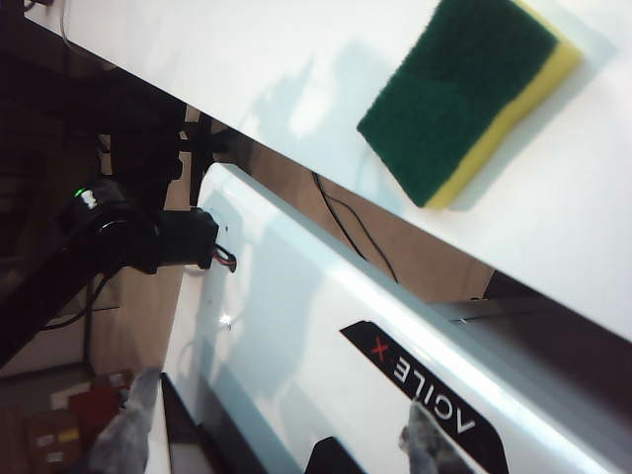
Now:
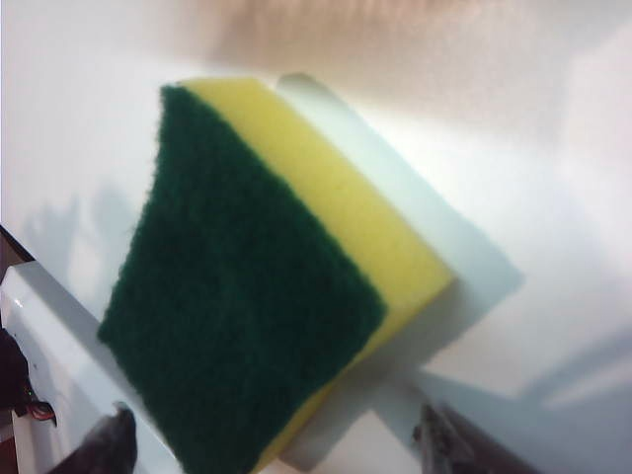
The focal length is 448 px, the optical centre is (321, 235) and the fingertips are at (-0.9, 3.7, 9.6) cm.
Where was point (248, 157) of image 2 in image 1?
out of view
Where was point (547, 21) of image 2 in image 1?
out of view
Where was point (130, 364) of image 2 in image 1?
[378, 138]
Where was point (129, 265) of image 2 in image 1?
[397, 75]
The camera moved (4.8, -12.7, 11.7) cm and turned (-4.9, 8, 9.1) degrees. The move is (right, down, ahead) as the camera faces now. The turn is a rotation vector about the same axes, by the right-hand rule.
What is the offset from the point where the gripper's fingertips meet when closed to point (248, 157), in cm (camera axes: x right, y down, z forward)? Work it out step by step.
Same point in image 1: out of view, so can't triangulate
Depth by eye ≈ 9.4 cm
Right of the camera = (x − centre x) × depth ÷ focal length = (248 − 321) × 9.4 ÷ 448 = -1.5 cm
Down from the camera = (y − centre y) × depth ÷ focal length = (157 − 235) × 9.4 ÷ 448 = -1.6 cm
Offset = (right, down, depth) − fingertips = (-1.5, -1.6, 9.4) − (-0.9, 3.7, 9.6) = (-0.6, -5.3, -0.2) cm
Between the fingers? no
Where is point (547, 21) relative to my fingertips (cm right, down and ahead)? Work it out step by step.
Same point in image 1: out of view, so can't triangulate
Depth by eye ≈ 7.8 cm
Right of the camera = (x − centre x) × depth ÷ focal length = (547 − 321) × 7.8 ÷ 448 = 3.9 cm
Down from the camera = (y − centre y) × depth ÷ focal length = (21 − 235) × 7.8 ÷ 448 = -3.7 cm
Offset = (right, down, depth) − fingertips = (3.9, -3.7, 7.8) − (-0.9, 3.7, 9.6) = (4.8, -7.4, -1.8) cm
Between the fingers? no
